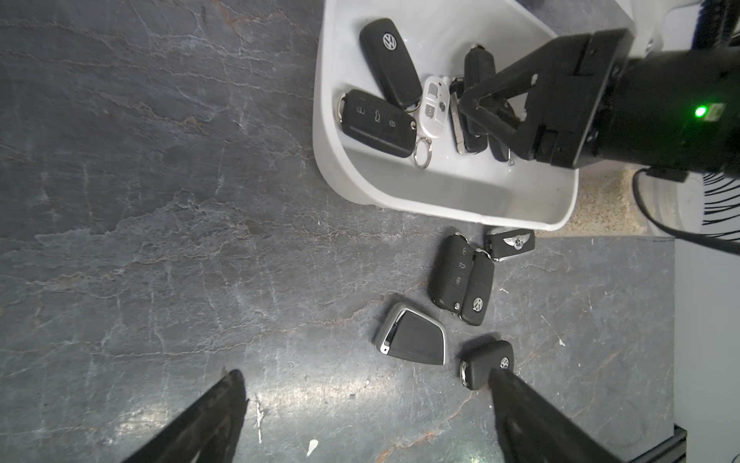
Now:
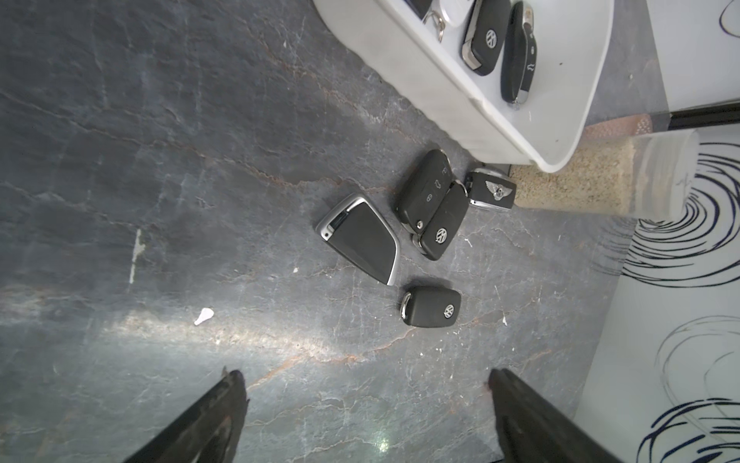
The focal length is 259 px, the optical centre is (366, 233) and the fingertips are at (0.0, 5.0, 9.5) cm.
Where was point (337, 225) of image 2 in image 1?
[391, 338]
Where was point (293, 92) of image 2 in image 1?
[332, 252]
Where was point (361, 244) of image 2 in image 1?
[413, 343]
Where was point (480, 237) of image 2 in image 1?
[513, 281]
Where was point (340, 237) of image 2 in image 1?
[396, 346]
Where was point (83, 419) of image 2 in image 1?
out of view
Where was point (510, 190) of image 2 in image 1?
[528, 234]
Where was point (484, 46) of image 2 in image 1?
[473, 138]
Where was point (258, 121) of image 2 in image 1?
[314, 286]
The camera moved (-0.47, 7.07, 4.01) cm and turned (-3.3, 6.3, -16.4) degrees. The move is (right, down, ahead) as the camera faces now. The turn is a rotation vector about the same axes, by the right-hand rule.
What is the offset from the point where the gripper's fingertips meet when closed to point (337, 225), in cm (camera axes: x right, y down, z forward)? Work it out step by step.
Same point in image 1: (391, 338)
Lens distortion: small, but non-square pixels can throw off triangulation
Depth ≈ 17.1 cm
Right of the camera = (x - centre x) * depth / focal length = (337 - 366) * 17.1 / 259 = -1.9 cm
Down from the camera = (y - centre y) * depth / focal length = (225 - 233) * 17.1 / 259 = -0.5 cm
Offset = (right, down, depth) - fingertips = (-1.9, -0.5, 17.1) - (0.0, 5.0, 9.5) = (-1.9, -5.5, 7.6) cm
Is that point where the fingertips would close? no
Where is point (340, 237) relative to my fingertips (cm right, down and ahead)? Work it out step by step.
Same point in image 1: (396, 346)
Lens distortion: small, but non-square pixels can throw off triangulation
Depth ≈ 17.2 cm
Right of the camera = (x - centre x) * depth / focal length = (340 - 366) * 17.2 / 259 = -1.7 cm
Down from the camera = (y - centre y) * depth / focal length = (237 - 233) * 17.2 / 259 = 0.3 cm
Offset = (right, down, depth) - fingertips = (-1.7, 0.3, 17.2) - (0.0, 5.0, 9.5) = (-1.7, -4.7, 7.7) cm
Is that point where the fingertips would close? no
